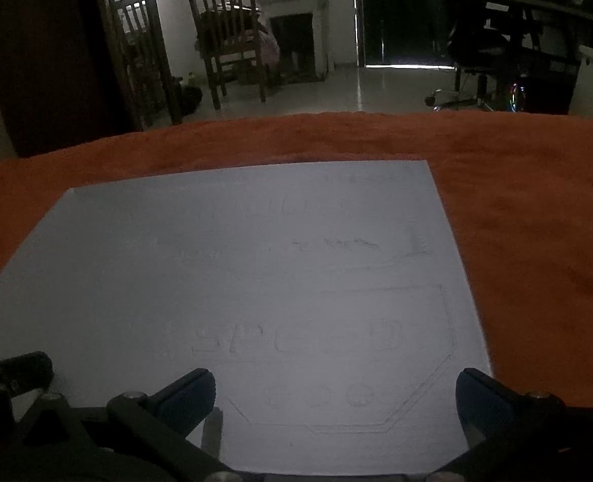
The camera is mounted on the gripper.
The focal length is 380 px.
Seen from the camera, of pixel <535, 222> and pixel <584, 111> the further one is pixel <584, 111>.
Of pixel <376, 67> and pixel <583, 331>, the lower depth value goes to pixel <583, 331>.
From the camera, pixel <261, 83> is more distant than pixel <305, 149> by 1614 mm.
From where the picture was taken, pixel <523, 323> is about 328 mm away.
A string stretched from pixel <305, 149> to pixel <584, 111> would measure 907 mm.
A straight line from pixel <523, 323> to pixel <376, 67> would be 2752 mm long.
